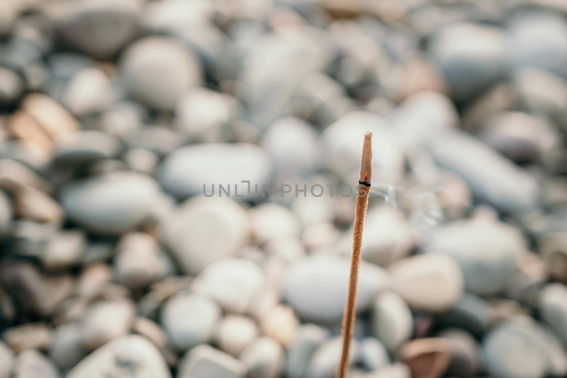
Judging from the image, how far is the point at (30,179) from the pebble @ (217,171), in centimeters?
8 centimeters
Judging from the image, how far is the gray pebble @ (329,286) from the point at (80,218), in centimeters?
11 centimeters
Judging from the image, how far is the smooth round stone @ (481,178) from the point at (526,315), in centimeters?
8 centimeters
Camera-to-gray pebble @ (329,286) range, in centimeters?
21 centimeters
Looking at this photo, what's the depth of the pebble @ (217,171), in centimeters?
25 centimeters
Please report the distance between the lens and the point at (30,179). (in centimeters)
22 centimeters
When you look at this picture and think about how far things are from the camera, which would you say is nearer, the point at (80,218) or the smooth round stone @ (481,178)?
the point at (80,218)
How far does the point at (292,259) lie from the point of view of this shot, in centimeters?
23 centimeters
